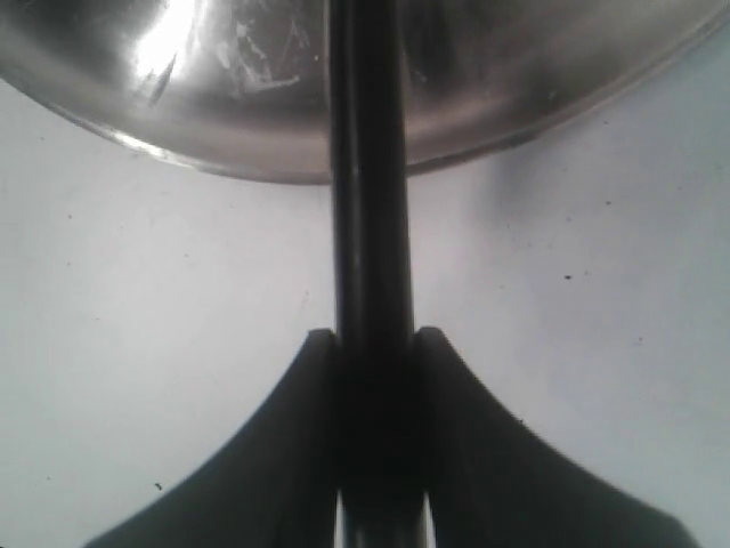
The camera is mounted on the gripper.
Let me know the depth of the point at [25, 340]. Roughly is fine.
8 inches
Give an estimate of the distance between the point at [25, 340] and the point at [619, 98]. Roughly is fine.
8 inches
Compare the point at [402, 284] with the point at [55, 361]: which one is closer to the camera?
the point at [402, 284]
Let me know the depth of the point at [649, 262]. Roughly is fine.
6 inches
